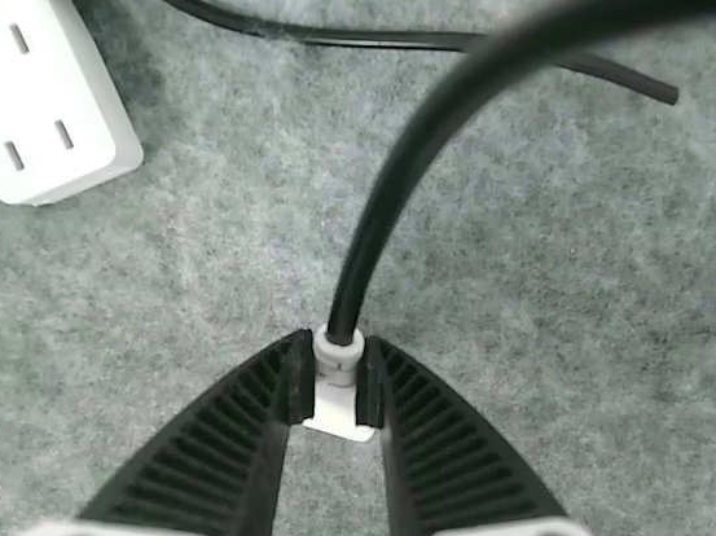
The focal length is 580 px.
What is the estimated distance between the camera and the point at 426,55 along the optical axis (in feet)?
0.479

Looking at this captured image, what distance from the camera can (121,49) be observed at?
0.145 m

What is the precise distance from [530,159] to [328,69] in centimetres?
5.7

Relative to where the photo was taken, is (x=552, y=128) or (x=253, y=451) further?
(x=552, y=128)

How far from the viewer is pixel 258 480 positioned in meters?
0.090

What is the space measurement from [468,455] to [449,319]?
68 mm

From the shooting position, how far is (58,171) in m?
0.131

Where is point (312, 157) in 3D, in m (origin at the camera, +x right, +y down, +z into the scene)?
(-0.012, -0.029, 0.151)

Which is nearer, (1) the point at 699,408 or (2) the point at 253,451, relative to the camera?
(2) the point at 253,451

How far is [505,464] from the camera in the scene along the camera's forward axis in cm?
9.2

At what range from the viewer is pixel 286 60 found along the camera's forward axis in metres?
0.145

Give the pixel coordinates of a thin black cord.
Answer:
(404, 40)

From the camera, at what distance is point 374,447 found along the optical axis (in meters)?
0.167

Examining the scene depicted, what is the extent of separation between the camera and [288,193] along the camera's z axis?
0.500ft

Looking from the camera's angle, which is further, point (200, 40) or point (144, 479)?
point (200, 40)

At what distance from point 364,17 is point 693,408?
5.58 inches

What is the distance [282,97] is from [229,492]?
0.318 feet

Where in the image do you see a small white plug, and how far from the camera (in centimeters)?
(335,404), 13.4 centimeters

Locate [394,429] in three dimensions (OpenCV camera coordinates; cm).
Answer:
(0.6, 2.8, 10.2)
